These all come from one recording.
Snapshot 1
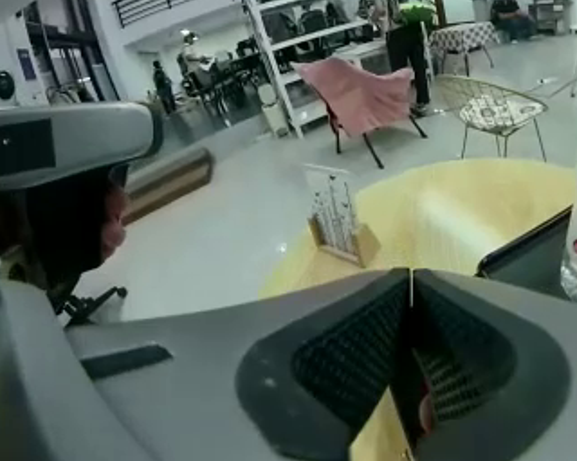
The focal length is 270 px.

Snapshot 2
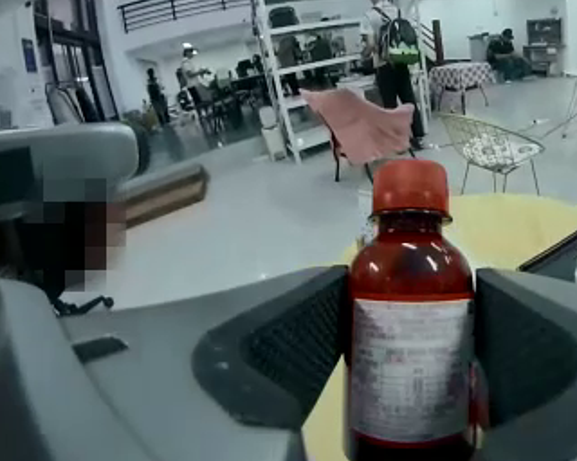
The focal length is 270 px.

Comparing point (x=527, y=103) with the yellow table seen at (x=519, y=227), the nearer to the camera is the yellow table seen at (x=519, y=227).
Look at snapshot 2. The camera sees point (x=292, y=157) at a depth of 11.0 feet.
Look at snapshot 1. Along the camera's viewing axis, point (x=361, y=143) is 7.5 feet out.
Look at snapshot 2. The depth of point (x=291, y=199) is 8.3 feet.
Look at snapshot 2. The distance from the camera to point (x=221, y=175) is 11.5 feet.
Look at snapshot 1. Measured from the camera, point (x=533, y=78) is 5.7 feet away.
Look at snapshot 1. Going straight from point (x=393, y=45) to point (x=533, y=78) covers 5.5 feet.
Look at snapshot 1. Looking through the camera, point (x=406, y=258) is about 1.2 feet away.
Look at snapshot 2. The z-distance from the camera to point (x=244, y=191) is 9.7 feet.
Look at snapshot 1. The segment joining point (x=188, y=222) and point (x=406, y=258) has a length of 8.2 feet.
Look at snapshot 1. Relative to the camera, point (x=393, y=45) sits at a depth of 6.4 feet.
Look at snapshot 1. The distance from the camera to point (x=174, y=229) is 8.7 feet.
